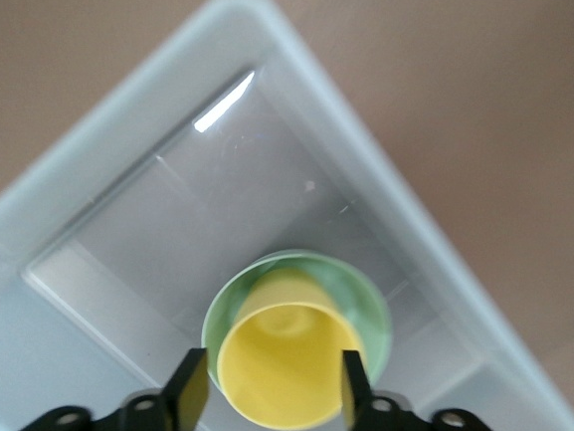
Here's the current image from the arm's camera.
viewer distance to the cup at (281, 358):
0.26 m.
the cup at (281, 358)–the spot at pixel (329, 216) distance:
0.10 m.
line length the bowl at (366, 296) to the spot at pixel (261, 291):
0.08 m.
